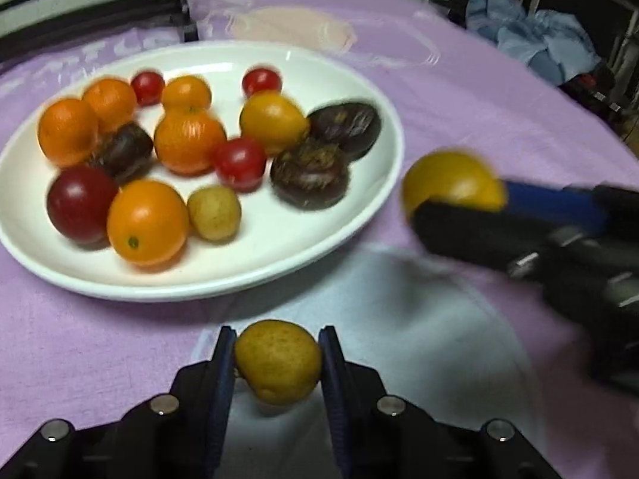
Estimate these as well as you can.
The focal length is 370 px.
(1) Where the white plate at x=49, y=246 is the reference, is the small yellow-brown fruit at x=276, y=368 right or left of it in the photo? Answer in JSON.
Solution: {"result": "right"}
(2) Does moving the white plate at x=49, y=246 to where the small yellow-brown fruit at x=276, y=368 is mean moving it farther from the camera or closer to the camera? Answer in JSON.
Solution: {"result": "closer"}
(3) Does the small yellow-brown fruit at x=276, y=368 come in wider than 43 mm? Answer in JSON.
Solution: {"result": false}
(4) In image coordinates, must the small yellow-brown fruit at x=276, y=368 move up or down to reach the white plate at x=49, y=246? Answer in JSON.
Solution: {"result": "up"}
